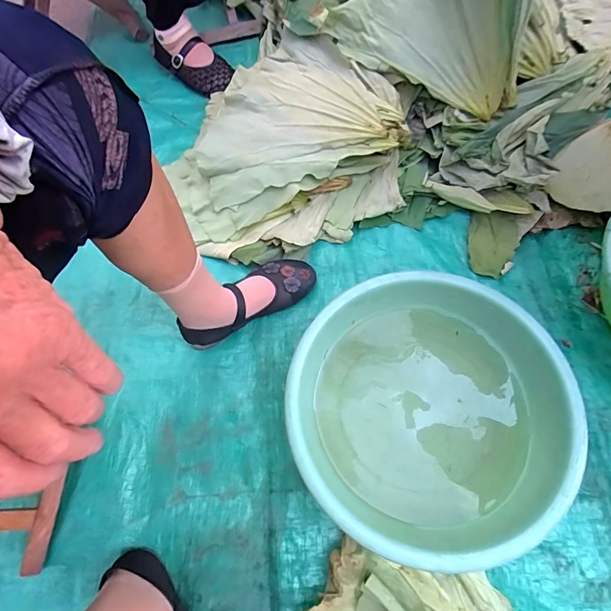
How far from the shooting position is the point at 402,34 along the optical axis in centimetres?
67.7

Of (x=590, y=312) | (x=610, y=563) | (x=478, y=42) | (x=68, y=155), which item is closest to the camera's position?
(x=68, y=155)

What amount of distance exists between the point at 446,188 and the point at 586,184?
0.224 metres

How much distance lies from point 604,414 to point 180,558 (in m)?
0.601

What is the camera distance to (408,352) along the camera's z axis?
0.544 m

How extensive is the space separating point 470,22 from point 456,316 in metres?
0.517

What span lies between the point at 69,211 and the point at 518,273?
623 mm

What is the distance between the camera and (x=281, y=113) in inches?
26.99

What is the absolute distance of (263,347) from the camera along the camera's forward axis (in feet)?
1.996

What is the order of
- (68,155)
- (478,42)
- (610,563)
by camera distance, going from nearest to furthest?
(68,155) → (610,563) → (478,42)

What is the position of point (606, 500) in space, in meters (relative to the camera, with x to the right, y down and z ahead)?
(0.384, 0.250, 0.480)

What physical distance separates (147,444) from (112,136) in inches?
17.54

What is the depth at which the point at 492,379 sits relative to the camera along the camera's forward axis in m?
0.510

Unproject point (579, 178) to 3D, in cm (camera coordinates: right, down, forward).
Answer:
(46.2, -21.5, 63.4)

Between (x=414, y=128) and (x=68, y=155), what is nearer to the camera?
(x=68, y=155)

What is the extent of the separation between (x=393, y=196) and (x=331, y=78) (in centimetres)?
25.4

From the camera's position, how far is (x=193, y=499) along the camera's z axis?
52.6 cm

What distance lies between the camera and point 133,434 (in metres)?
0.560

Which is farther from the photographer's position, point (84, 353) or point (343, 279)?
point (343, 279)

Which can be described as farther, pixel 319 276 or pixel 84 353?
pixel 319 276

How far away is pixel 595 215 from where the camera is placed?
2.080 ft

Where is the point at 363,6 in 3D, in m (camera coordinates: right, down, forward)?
(0.103, -0.533, 0.671)

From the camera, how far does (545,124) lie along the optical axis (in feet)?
2.099
